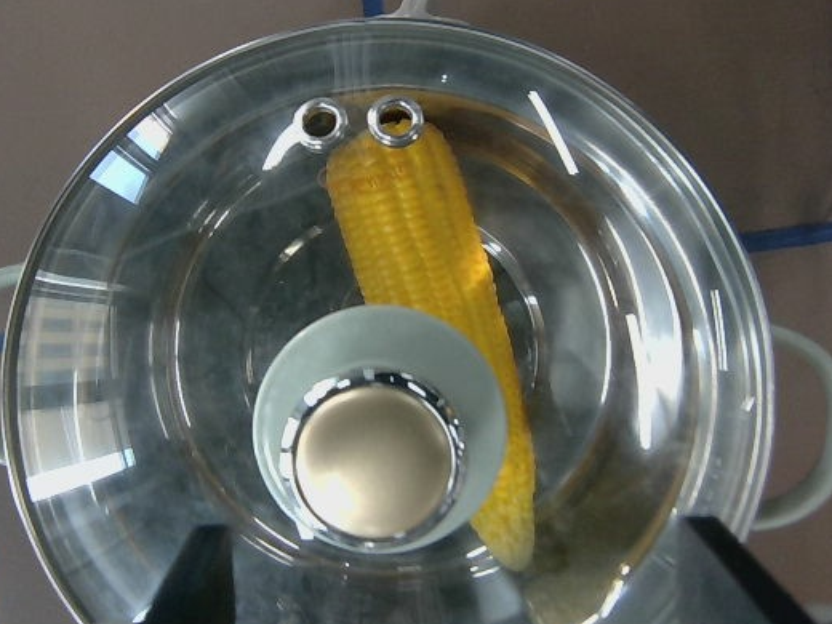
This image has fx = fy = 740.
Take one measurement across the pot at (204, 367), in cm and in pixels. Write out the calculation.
Actual size ≈ 24.3 cm
Edges: (74, 615), (689, 166)
Apparent size = √((689 - 74)² + (615 - 166)²) = 761 px
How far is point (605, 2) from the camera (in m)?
0.36
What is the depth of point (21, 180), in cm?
37.0
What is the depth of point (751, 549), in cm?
37.6
